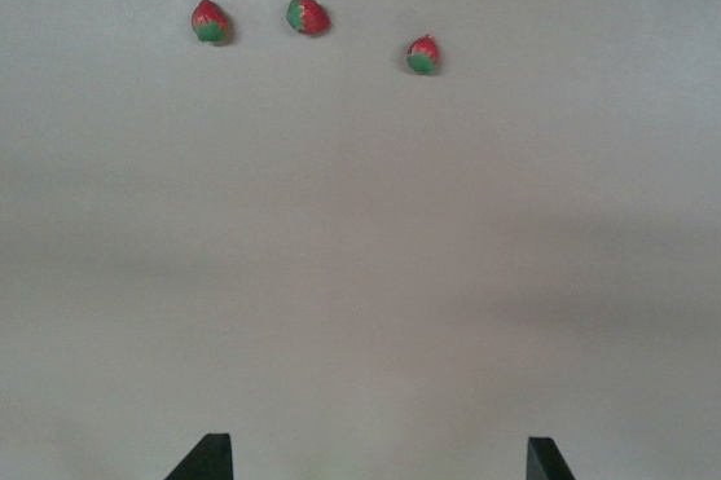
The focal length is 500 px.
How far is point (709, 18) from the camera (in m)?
0.494
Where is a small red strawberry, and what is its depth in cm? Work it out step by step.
Position in the image: (308, 18)
Edge pixels: (286, 16), (328, 16)
Span in pixels = 328 - 286 = 42 px
True span ~ 3.9 cm
Depth = focal length * true span / span in pixels = 500 * 3.9 / 42 = 46.4 cm
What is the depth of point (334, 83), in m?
0.516
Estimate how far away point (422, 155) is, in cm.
54.1
